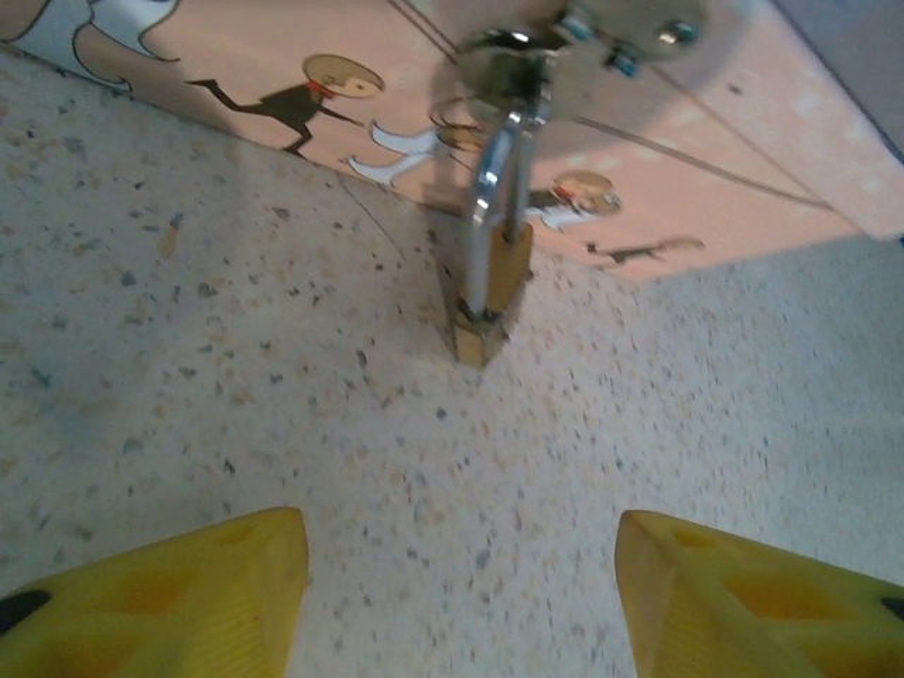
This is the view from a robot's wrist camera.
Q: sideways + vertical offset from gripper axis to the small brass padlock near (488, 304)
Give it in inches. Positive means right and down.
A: (0.2, -1.0)
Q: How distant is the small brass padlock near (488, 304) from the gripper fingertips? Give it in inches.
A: 1.9
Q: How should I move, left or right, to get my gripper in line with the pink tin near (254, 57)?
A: left
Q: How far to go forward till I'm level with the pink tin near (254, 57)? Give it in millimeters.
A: 30
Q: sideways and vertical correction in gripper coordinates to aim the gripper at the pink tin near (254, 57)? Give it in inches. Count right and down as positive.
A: (-1.3, -2.9)
